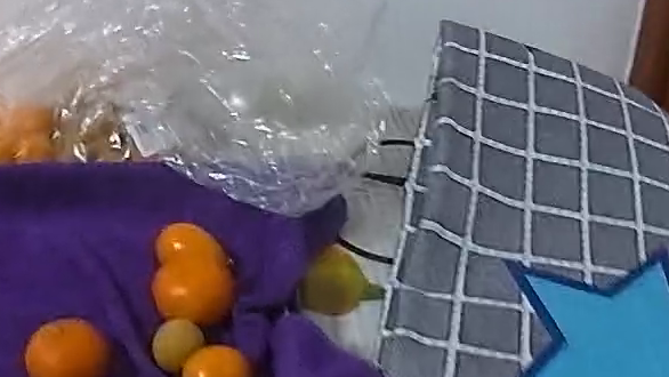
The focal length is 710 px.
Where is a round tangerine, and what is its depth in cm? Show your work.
Location: (66, 354)
Opposite edges: (24, 354), (111, 354)
Size in the image = 111 - 24 = 87 px
Actual size ~ 4.4 cm
Depth = focal length * actual size / size in the image = 710 * 4.4 / 87 = 35.9 cm
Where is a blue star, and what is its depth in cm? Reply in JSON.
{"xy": [630, 349], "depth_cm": 34.6}
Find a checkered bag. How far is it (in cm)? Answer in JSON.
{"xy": [548, 168], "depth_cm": 44.5}
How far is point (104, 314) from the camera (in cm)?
39.3
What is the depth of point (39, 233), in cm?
45.6
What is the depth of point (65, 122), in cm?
52.4
